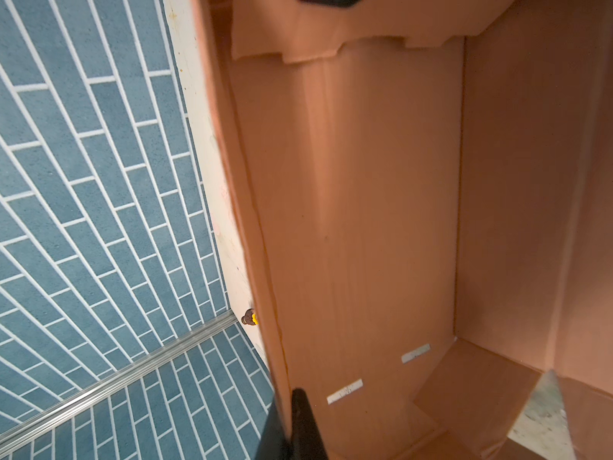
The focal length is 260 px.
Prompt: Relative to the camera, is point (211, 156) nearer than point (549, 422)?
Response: No

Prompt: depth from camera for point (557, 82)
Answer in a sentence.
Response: The camera sees point (557, 82) at a depth of 11.4 centimetres.

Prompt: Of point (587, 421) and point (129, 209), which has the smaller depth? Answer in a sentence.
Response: The nearer to the camera, of point (587, 421) and point (129, 209), is point (587, 421).

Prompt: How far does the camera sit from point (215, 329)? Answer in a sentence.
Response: The z-distance from the camera to point (215, 329) is 77.2 centimetres.

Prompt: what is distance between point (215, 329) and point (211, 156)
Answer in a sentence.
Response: Point (215, 329) and point (211, 156) sit about 54.0 centimetres from each other.

